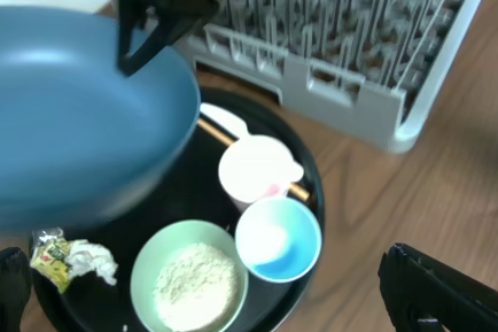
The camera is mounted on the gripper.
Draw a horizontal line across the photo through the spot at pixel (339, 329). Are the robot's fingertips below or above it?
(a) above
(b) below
a

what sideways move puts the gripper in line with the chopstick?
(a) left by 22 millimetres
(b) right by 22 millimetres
b

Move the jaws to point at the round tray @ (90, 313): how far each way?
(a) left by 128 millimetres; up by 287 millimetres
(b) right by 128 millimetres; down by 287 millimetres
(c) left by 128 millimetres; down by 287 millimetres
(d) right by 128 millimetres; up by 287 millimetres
c

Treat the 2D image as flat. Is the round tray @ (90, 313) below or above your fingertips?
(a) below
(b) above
a

